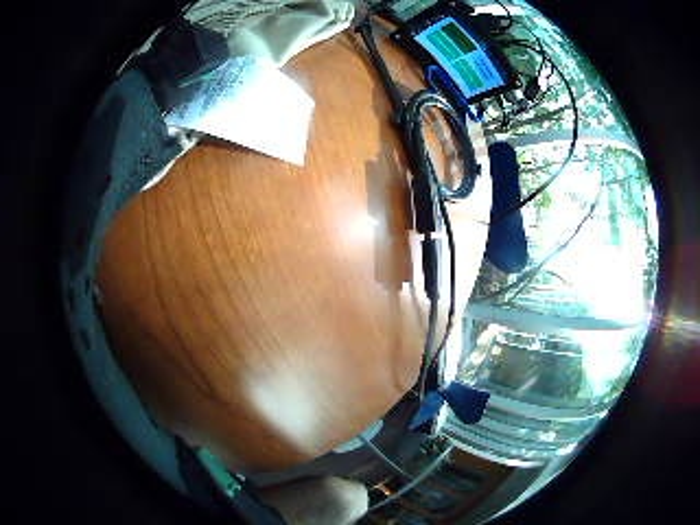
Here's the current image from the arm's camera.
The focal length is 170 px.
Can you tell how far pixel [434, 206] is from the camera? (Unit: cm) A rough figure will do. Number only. 9
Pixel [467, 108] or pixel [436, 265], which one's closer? pixel [436, 265]
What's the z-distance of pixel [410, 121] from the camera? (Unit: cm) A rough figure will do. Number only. 9
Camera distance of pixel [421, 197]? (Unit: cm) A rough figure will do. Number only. 9
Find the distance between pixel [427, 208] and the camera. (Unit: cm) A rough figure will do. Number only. 9
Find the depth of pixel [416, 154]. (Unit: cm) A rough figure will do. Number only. 9
